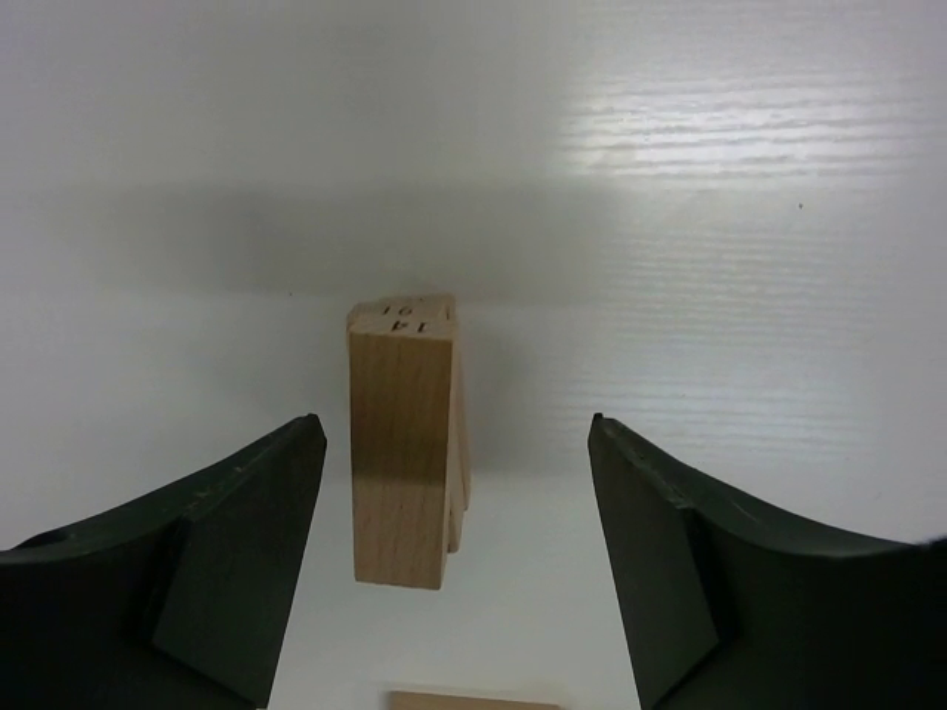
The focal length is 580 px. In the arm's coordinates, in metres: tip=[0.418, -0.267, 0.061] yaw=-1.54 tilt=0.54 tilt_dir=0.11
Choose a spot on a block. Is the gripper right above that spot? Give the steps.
Block: at (409, 428)
Spot straight below the gripper: (452, 427)
Error right in the picture ≈ -0.011 m
Error up in the picture ≈ 0.003 m
Picture right, in the arm's axes = (cos(yaw), sin(yaw)) = (cos(-1.54), sin(-1.54)) = (0.031, -1.000)
Picture up, in the arm's axes = (-sin(yaw), cos(yaw)) = (1.000, 0.031)
Move = error right * picture right + error up * picture up = -0.011 * (0.031, -1.000) + 0.003 * (1.000, 0.031) = (0.003, 0.011) m
New position = tip + move = (0.418, -0.267) + (0.003, 0.011) = (0.421, -0.256) m
Length of the move = sqrt(0.003^2 + 0.011^2) = 0.011 m
Lined up (within 0.02 m)? 0.011 < 0.02, so yes
